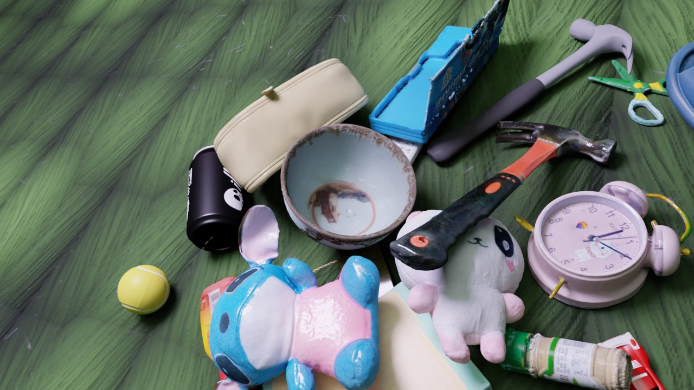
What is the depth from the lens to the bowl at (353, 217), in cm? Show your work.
Opposite edges: (281, 186), (416, 186)
True size parallel to the image plane: about 16.6 cm
Size in the image = 416 - 281 = 135 px
Focal length: about 500 px
Depth = focal length * true size / size in the image = 500 * 16.6 / 135 = 61.5 cm
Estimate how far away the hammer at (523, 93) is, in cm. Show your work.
Opposite edges: (428, 147), (632, 46)
True size parallel to the image plane: about 30.8 cm
Size in the image = sqrt((632 - 428)^2 + (147 - 46)^2) = 228 px
Depth = focal length * true size / size in the image = 500 * 30.8 / 228 = 67.5 cm
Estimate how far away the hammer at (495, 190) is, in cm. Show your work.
Opposite edges: (390, 252), (579, 132)
True size parallel to the image plane: about 23.7 cm
Size in the image = sqrt((579 - 390)^2 + (252 - 132)^2) = 224 px
Depth = focal length * true size / size in the image = 500 * 23.7 / 224 = 52.9 cm
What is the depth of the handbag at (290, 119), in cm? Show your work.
Opposite edges: (224, 167), (349, 69)
True size parallel to the image plane: about 22.2 cm
Size in the image = sqrt((349 - 224)^2 + (167 - 69)^2) = 159 px
Depth = focal length * true size / size in the image = 500 * 22.2 / 159 = 69.8 cm
